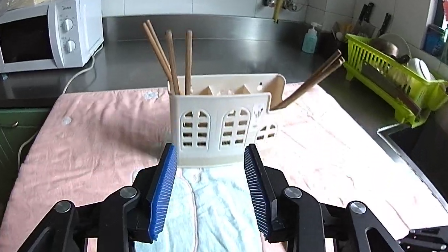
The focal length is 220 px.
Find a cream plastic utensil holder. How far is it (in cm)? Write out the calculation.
Location: (225, 115)
Edge pixels: (170, 122), (274, 117)
Size in pixels = sqrt((274 - 170)^2 + (122 - 117)^2) = 104 px
Real size ≈ 16.6 cm
Distance = focal length * real size / size in pixels = 220 * 16.6 / 104 = 35.1 cm
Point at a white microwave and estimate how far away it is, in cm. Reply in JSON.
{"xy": [60, 33], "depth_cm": 61.1}
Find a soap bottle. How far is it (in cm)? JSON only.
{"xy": [310, 41], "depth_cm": 105.3}
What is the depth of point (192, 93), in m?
0.366
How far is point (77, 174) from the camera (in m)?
0.320
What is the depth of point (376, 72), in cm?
64.0
